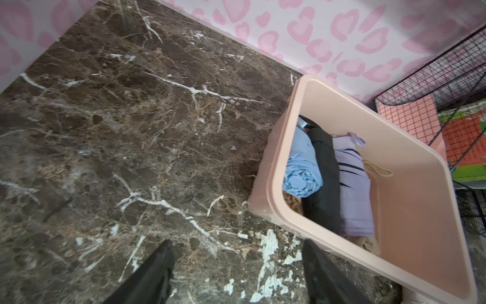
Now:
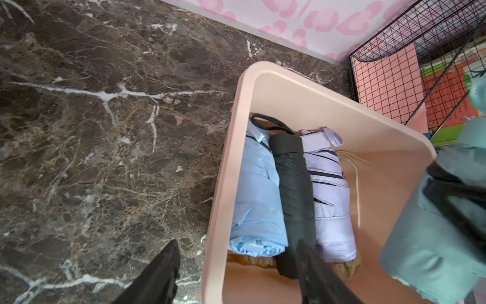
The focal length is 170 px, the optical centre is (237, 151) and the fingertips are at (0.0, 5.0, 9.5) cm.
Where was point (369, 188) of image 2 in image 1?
[388, 193]
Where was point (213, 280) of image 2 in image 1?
[276, 185]
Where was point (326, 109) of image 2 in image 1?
[356, 120]
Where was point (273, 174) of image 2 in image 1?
[311, 147]
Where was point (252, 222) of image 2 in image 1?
[300, 159]
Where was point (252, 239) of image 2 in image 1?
[300, 168]
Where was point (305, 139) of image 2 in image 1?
[335, 140]
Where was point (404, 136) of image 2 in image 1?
[417, 148]
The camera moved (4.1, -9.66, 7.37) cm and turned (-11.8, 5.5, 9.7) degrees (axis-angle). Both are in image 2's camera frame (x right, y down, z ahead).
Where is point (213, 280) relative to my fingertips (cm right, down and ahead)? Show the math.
In image 1: (276, 185)
Lens distortion: small
With the camera's turn undone = (276, 185) rotated by (11.8, -5.5, -9.7) degrees = (261, 144)
Parallax in y = 144 - 280 = -136 px
Pixels from centre = 144 - 151 = -7 px
Depth = (focal length × move down - pixels from centre × move ahead) / parallax = (170 × (-9.66) - (-7) × 7.37) / (-136) = (-1642.2 - (-51.59)) / (-136) = -1590.61 / (-136) = 11.7 cm
Right of the camera ≈ -1.7 cm
Down from the camera ≈ 8.3 cm
From the fingertips = (right, down, depth) - fingertips = (-1.7, 8.3, 11.7) - (0.0, 5.0, 9.5) = (-1.7, 3.3, 2.2) cm
Is that point where the fingertips would close? no
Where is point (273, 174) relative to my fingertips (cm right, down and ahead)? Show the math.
In image 1: (311, 147)
Lens distortion: small
With the camera's turn undone = (311, 147) rotated by (11.8, -5.5, -9.7) degrees = (290, 101)
Parallax in y = 101 - 174 = -73 px
Pixels from centre = 101 - 151 = -50 px
Depth = (focal length × move down - pixels from centre × move ahead) / parallax = (170 × (-9.66) - (-50) × 7.37) / (-73) = (-1642.2 - (-368.5)) / (-73) = -1273.7 / (-73) = 17.4 cm
Right of the camera = (x - centre x) × depth / focal length = (273 - 237) × 17.4 / 170 = 3.7 cm
Down from the camera = (y - centre y) × depth / focal length = (174 - 151) × 17.4 / 170 = 2.4 cm
From the fingertips = (right, down, depth) - fingertips = (3.7, 2.4, 17.4) - (0.0, 5.0, 9.5) = (3.7, -2.6, 7.9) cm
Is that point where the fingertips would close? no
